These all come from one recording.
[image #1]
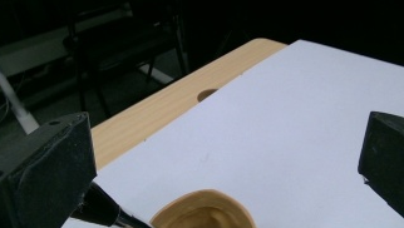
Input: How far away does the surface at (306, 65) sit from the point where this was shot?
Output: approximately 18.8 inches
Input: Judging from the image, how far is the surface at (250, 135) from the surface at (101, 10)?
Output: approximately 57.0 inches
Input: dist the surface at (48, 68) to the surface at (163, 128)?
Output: approximately 68.6 inches
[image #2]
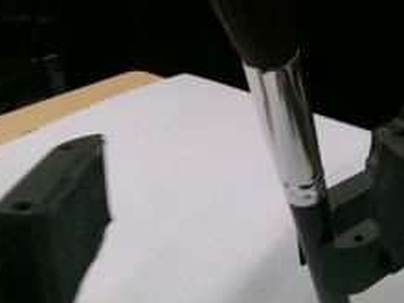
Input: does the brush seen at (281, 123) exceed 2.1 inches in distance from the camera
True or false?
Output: true
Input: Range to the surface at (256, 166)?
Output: approximately 16.0 inches
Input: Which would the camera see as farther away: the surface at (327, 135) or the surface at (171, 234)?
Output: the surface at (327, 135)
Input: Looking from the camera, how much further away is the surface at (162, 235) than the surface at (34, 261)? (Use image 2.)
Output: approximately 9.2 inches
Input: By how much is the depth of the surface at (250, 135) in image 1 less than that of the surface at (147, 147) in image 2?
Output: 2.9 inches
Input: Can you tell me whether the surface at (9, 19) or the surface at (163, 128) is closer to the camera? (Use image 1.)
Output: the surface at (163, 128)
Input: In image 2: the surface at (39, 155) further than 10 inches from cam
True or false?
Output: true
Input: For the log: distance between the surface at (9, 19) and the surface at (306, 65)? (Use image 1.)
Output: approximately 60.1 inches
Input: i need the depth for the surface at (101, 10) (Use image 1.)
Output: approximately 59.7 inches
